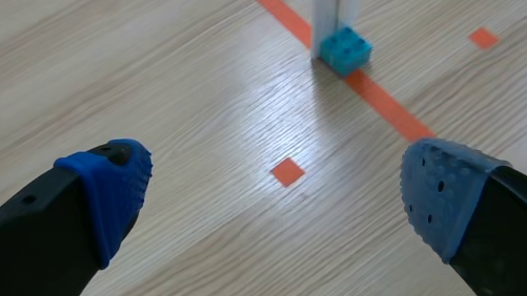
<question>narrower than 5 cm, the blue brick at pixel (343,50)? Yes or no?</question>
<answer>yes</answer>
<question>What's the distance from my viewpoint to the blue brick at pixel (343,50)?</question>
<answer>Depth: 35.1 cm.</answer>
